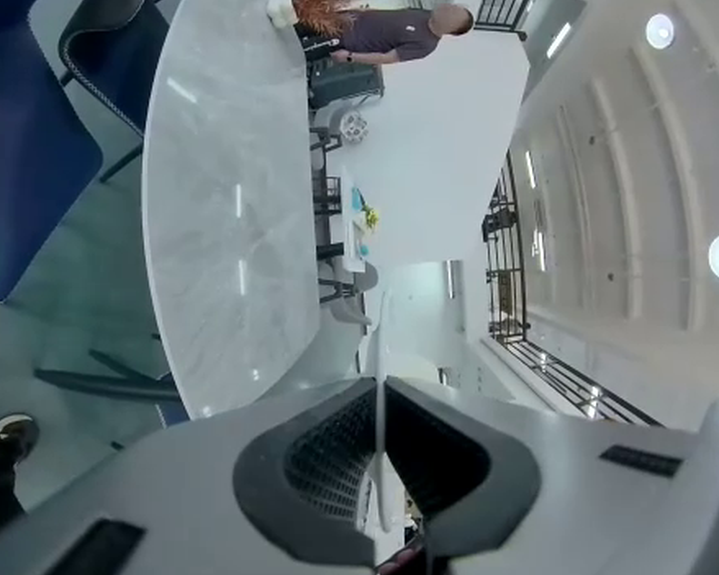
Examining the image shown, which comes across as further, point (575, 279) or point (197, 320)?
point (575, 279)

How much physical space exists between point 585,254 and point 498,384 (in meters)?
4.65

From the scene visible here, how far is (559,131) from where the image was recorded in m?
4.70

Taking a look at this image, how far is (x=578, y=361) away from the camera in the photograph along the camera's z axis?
4910mm

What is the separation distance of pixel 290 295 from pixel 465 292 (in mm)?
4565

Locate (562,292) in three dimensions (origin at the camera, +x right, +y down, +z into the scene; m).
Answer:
(5.767, 0.293, 5.817)

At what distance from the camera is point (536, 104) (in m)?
4.43

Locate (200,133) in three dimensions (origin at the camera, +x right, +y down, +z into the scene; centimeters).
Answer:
(-26.4, -24.2, 31.9)

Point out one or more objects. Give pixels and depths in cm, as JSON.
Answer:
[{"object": "table", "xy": [218, 192], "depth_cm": 38.1}]

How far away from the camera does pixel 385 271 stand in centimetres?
567.1

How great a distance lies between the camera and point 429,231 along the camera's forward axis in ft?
10.70

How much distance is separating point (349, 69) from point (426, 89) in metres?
1.25

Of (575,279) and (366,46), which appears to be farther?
(575,279)

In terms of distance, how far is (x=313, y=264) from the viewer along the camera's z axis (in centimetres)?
86.9

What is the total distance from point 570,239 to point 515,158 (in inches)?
119.62

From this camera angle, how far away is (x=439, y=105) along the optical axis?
9.517 feet

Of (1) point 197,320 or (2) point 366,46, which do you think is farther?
(2) point 366,46

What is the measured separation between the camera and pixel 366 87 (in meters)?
2.58
